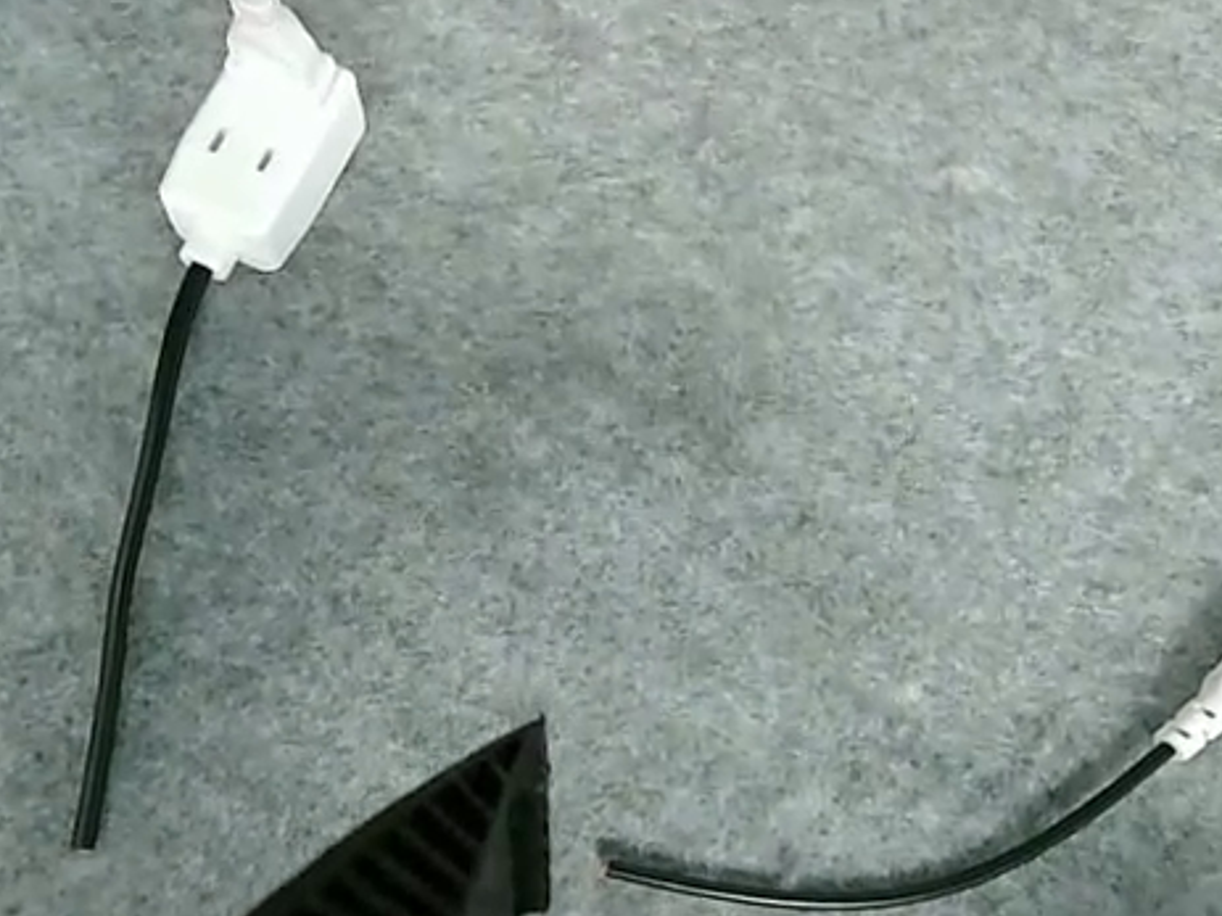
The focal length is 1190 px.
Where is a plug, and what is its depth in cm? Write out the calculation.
Location: (267, 143)
Opposite edges: (233, 266), (298, 22)
Size in pixels = √((298 - 233)² + (266 - 22)²) = 253 px
True size ≈ 5.3 cm
Depth = focal length × true size / size in pixels = 1190 × 5.3 / 253 = 24.9 cm
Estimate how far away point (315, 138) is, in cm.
27.0
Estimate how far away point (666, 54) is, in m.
0.305
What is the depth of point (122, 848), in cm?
23.8
